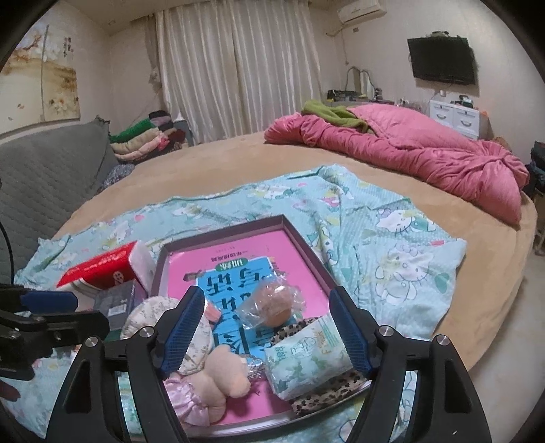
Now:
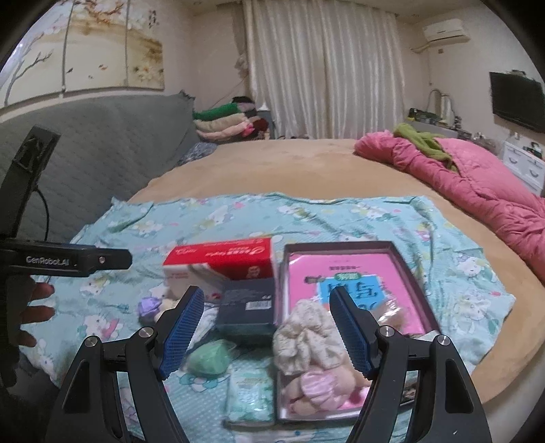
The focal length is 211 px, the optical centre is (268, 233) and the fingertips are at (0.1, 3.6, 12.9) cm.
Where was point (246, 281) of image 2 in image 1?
[112, 288]
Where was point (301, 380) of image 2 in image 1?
[165, 388]
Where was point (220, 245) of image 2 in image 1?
[96, 258]
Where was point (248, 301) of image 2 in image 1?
[110, 308]
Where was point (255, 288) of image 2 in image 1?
[117, 293]
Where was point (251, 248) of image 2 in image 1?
[116, 254]
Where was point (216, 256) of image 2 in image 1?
[90, 269]
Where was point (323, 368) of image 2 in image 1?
[180, 375]
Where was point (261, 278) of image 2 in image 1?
[124, 282]
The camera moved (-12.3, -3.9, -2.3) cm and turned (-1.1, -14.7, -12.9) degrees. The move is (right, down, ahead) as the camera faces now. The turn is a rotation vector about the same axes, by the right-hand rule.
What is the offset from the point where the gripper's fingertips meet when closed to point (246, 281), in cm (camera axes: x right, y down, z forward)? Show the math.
Same point in image 1: (112, 288)
Lens distortion: too large to triangulate
Depth: about 28.2 cm
Right of the camera: about -3.1 cm
Down from the camera: about 6.5 cm
Offset = (right, down, depth) - fingertips = (-3.1, 6.5, 28.2) - (0.1, 3.6, 12.9) = (-3.2, 2.9, 15.3) cm
Between the fingers? no
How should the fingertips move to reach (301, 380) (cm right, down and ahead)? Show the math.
Same point in image 1: (165, 388)
Lens distortion: too large to triangulate
Depth: about 18.0 cm
Right of the camera: about 3.4 cm
Down from the camera: about 15.4 cm
Offset = (right, down, depth) - fingertips = (3.4, 15.4, 18.0) - (0.1, 3.6, 12.9) = (3.3, 11.8, 5.1) cm
Between the fingers? no
